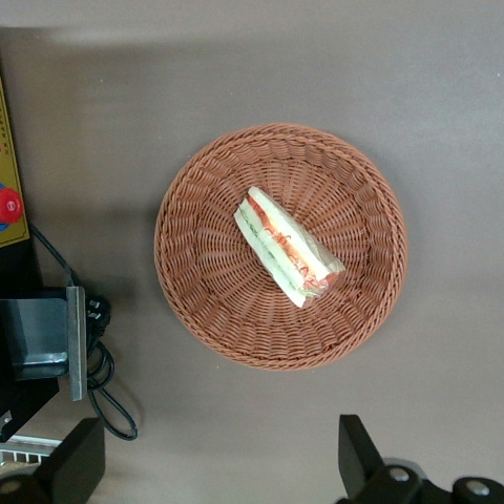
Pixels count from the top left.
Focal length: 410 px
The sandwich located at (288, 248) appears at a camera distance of 41.7 centimeters.
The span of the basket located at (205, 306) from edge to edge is 28.8 centimeters.
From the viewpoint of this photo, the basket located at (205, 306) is 52.3 centimeters away.
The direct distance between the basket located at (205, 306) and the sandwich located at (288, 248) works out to 16.5 centimeters.
